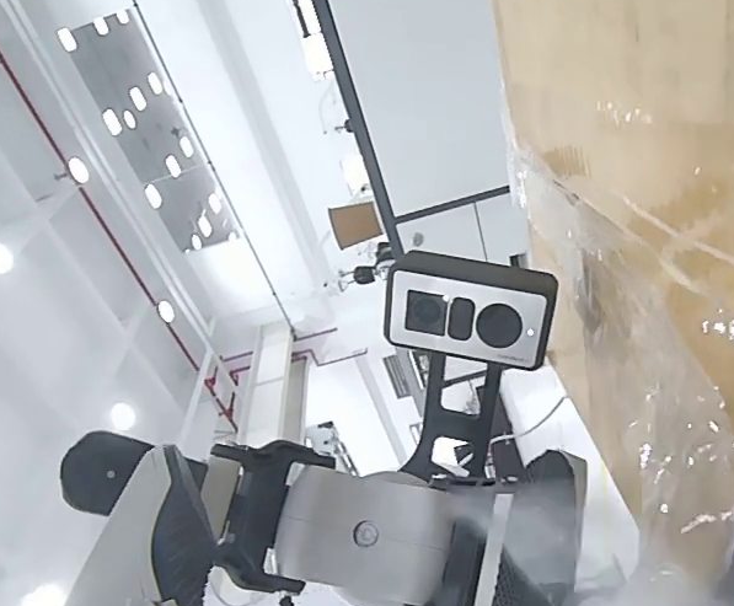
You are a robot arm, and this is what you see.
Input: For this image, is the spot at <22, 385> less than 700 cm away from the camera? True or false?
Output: True
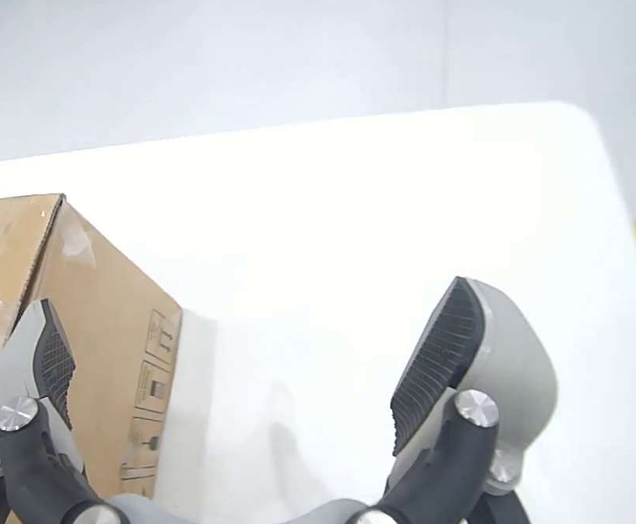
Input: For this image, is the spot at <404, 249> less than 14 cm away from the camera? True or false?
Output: False
